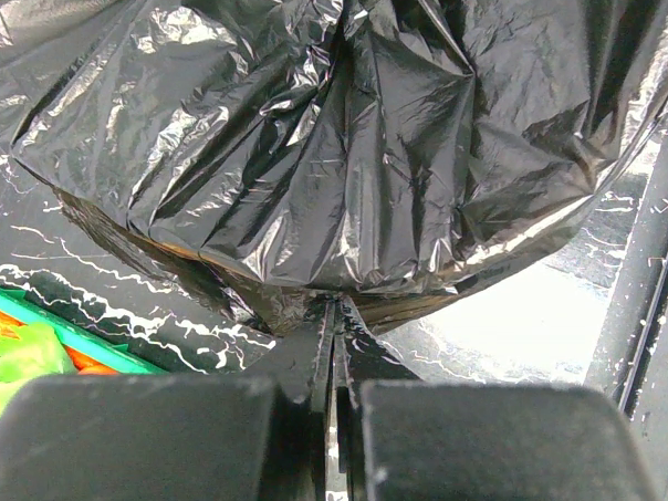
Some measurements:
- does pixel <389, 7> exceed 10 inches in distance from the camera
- no
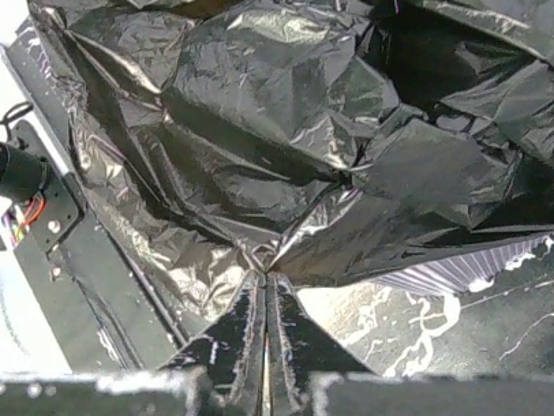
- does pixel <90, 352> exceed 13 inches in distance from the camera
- yes
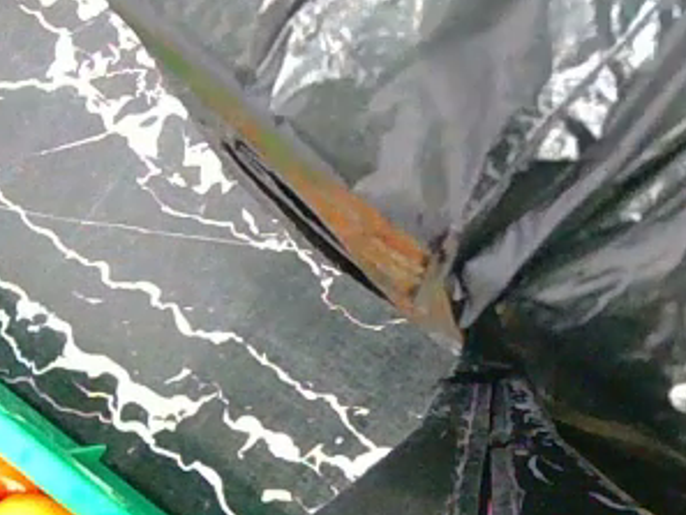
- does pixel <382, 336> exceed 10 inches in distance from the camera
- yes
